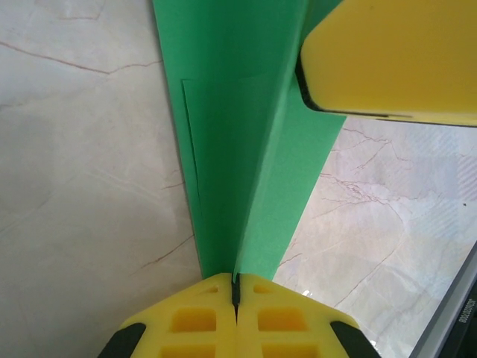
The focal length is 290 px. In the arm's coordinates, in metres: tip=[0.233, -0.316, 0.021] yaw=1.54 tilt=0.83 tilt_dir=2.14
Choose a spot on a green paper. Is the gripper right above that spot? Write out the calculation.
Green paper: pixel (232, 149)
Spot straight below the gripper: (226, 286)
Error right in the image ≈ -0.003 m
Error up in the image ≈ 0.045 m
Image right, in the arm's axes = (cos(yaw), sin(yaw)) = (cos(1.54), sin(1.54)) = (0.031, 1.000)
Image up, in the arm's axes = (-sin(yaw), cos(yaw)) = (-1.000, 0.031)
Move = error right × image right + error up × image up = -0.003 × (0.031, 1.000) + 0.045 × (-1.000, 0.031) = (-0.045, -0.002) m
New position = tip + move = (0.233, -0.316) + (-0.045, -0.002) = (0.188, -0.318) m
Distance to move = √((-0.045)² + (-0.002)²) = 0.045 m
Lined up (within 0.02 m)? 0.045 ≥ 0.02, so no
